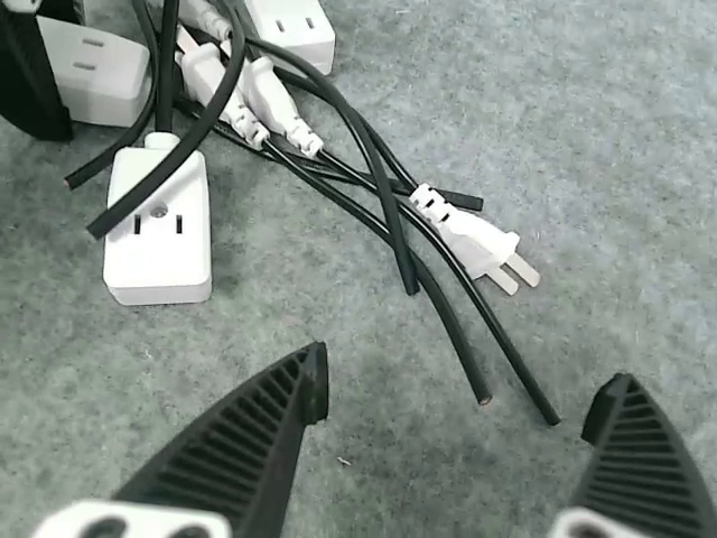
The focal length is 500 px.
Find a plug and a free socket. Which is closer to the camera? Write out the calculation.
Plug: at (475, 238), depth ~ 18.2 cm
Free socket: at (157, 229), depth ~ 15.4 cm
Depths: 15.4 < 18.2
Closer to the camera: free socket
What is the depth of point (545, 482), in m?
0.165
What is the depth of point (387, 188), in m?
0.181
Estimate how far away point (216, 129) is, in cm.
19.4
